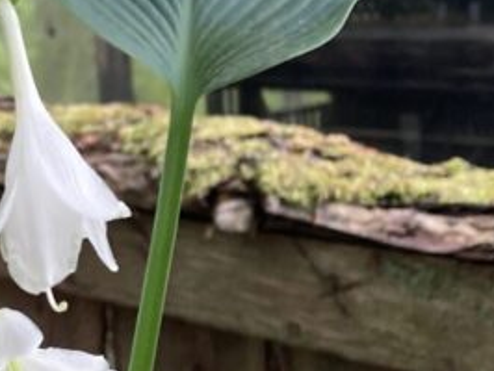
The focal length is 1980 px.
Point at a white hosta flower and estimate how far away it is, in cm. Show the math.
Location: (43, 188)
Edges: (8, 0), (54, 301)
Size in the image = √((54 − 8)² + (301 − 0)²) = 304 px
Physical size ≈ 6.9 cm
Distance = focal length × physical size / size in the image = 1980 × 6.9 / 304 = 44.9 cm
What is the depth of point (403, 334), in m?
0.761
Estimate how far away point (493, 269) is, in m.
0.720
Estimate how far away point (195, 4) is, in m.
0.528
